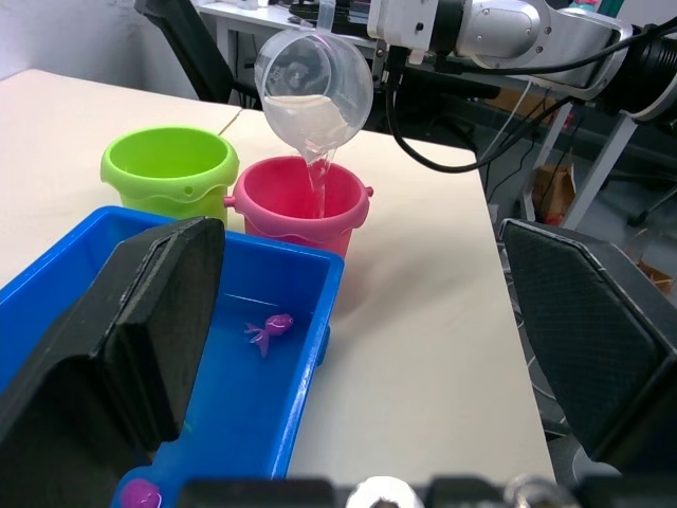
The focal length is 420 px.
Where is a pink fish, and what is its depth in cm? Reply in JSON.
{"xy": [278, 323], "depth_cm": 29.9}
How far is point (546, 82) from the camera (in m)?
0.314
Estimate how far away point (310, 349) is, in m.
0.214
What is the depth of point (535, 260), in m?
0.083
